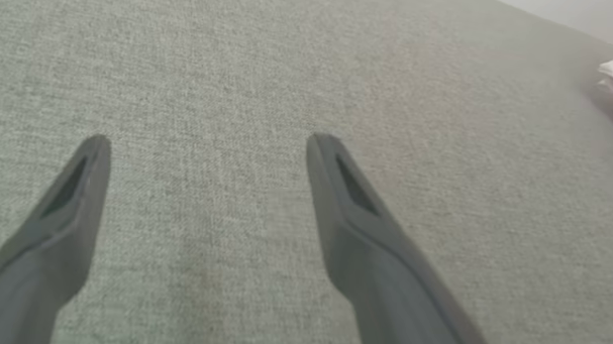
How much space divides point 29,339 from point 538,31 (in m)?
0.48

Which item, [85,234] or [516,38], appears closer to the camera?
[85,234]

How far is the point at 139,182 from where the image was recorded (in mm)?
145

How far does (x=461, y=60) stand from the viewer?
31.1cm

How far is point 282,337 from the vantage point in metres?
0.14

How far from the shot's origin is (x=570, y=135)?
309 mm

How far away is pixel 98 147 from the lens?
9.6cm

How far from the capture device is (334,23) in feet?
0.88

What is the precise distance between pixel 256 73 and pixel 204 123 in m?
0.04

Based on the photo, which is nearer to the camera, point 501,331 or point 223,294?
point 223,294

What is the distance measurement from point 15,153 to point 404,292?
0.11 metres

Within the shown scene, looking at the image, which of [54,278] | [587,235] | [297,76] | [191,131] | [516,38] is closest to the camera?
[54,278]

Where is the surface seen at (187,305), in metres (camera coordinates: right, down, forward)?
(-0.032, 0.036, 0.132)

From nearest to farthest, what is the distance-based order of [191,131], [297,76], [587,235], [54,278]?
[54,278]
[191,131]
[297,76]
[587,235]

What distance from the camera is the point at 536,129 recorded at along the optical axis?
29.3 cm

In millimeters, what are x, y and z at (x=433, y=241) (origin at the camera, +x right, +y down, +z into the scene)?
(45, 25, 194)

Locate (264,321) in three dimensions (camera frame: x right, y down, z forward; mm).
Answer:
(-12, 42, 142)

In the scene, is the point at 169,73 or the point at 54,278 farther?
the point at 169,73

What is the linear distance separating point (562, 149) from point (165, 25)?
0.22 metres

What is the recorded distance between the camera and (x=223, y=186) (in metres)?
0.16

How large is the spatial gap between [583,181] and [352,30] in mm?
139

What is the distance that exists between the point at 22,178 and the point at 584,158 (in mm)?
283

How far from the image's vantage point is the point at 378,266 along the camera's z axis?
0.262 ft
